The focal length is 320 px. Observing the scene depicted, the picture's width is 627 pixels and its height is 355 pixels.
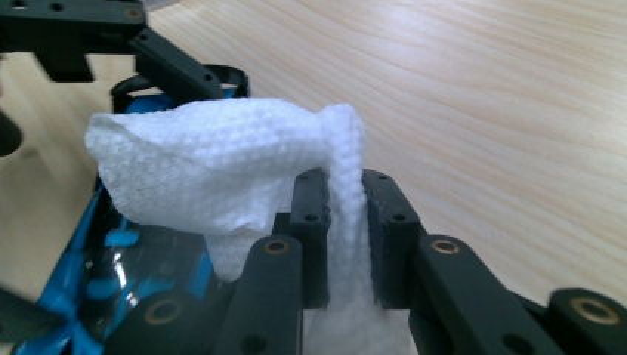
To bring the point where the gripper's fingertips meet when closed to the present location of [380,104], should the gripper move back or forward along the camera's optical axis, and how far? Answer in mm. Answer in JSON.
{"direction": "forward", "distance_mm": 54}

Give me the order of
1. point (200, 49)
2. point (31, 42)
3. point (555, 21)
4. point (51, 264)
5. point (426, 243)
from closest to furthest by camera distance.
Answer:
point (426, 243), point (31, 42), point (51, 264), point (555, 21), point (200, 49)

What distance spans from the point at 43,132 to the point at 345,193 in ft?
0.702

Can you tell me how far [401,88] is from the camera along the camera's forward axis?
170 mm

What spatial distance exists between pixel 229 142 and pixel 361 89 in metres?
0.113

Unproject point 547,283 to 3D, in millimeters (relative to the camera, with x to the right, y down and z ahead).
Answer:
(82, 37, 111)

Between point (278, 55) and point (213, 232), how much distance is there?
0.466 feet

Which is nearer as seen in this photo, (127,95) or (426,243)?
(426,243)

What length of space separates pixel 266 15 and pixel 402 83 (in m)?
0.117

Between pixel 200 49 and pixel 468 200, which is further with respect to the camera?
pixel 200 49

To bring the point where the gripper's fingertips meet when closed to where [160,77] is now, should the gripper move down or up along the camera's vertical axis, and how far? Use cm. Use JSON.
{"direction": "up", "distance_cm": 4.6}

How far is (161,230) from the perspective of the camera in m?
0.110

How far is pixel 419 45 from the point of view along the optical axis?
185mm

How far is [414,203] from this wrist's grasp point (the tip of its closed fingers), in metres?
0.040

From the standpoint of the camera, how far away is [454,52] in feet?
0.584

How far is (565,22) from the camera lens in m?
0.177

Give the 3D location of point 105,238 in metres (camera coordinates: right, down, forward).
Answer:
(-0.071, 0.021, 0.109)

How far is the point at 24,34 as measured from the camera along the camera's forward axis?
4.28 inches

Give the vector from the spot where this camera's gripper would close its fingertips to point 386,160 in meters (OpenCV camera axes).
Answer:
(0.025, -0.014, 0.035)

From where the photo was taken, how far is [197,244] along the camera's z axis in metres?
0.103

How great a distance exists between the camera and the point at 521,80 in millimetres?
160

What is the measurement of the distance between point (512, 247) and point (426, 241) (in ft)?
0.248

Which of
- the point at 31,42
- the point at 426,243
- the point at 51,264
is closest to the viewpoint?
the point at 426,243

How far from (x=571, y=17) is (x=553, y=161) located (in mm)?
104

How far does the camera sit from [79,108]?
205 mm

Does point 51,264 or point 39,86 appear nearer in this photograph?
point 51,264

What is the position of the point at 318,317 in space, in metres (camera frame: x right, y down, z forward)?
(0.001, 0.033, 0.075)
